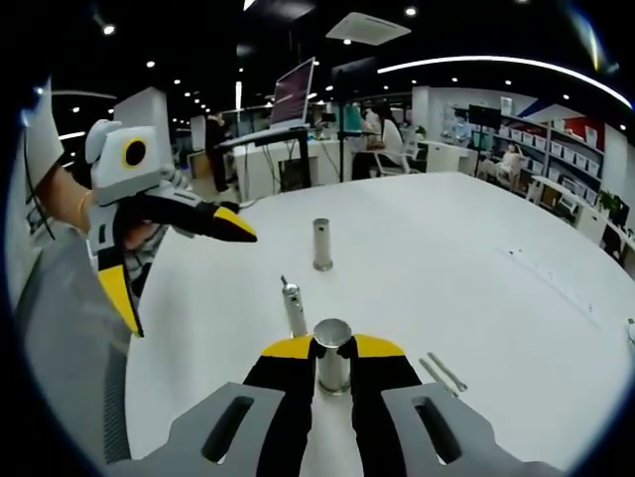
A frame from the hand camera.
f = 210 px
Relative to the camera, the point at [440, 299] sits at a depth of 0.21 m.
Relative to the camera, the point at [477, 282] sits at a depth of 0.23 m.
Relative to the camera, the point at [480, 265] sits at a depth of 0.25 m.
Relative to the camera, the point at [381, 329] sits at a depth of 0.19 m.
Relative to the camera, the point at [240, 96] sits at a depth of 4.17 m.
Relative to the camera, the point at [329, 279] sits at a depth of 0.25 m.
